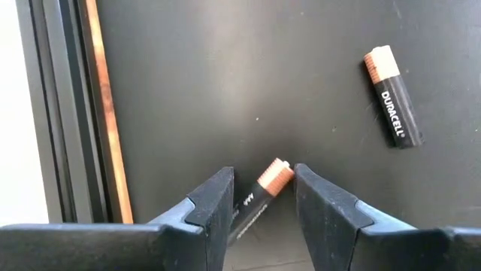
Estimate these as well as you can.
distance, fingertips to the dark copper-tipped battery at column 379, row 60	6.9 cm
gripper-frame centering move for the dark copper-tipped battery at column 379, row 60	right: 4.6 cm / up: 5.1 cm
